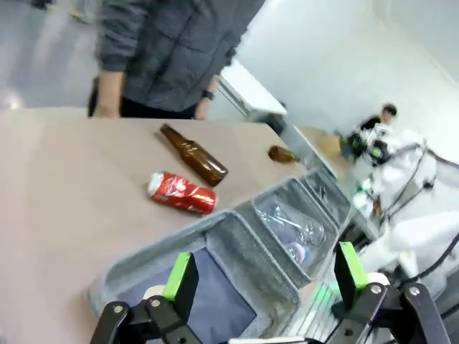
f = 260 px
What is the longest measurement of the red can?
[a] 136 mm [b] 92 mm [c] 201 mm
[a] 136 mm
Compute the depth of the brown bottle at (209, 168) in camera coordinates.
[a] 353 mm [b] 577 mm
[b] 577 mm
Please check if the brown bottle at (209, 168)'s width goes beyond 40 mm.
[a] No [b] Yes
[b] Yes
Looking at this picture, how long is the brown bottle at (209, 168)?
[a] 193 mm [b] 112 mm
[a] 193 mm
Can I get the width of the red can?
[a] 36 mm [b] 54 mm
[b] 54 mm
